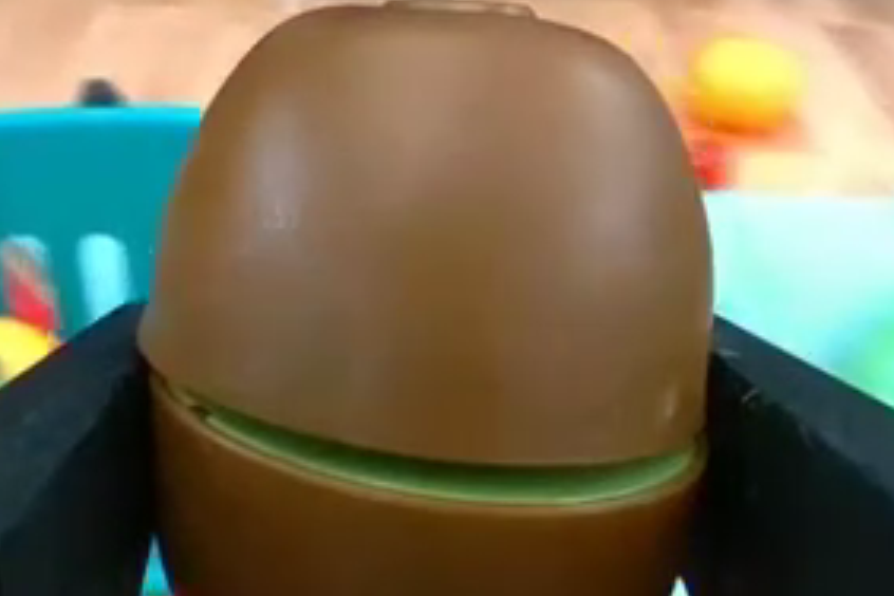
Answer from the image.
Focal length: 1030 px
Query: How wide must the gripper open to fit around the brown egg-shaped fruit located at column 432, row 264 (inches)?
Result: It's about 1.8 inches across.
